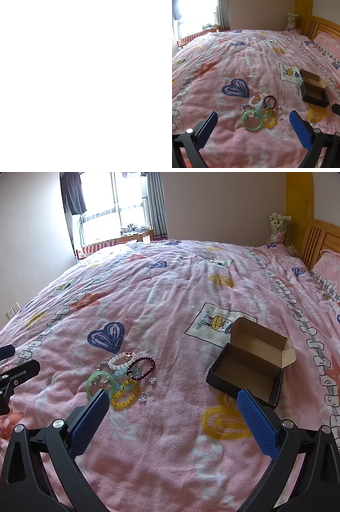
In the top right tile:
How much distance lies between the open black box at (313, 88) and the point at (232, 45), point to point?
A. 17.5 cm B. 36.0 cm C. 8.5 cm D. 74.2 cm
D. 74.2 cm
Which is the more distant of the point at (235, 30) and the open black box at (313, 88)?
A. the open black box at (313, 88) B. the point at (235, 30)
B. the point at (235, 30)
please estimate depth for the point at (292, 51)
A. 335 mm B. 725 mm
B. 725 mm
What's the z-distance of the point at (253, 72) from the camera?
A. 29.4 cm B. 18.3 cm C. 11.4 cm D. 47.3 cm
D. 47.3 cm
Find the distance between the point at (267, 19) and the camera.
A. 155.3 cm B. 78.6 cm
A. 155.3 cm
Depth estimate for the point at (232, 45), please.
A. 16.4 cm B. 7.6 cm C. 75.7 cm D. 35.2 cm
C. 75.7 cm
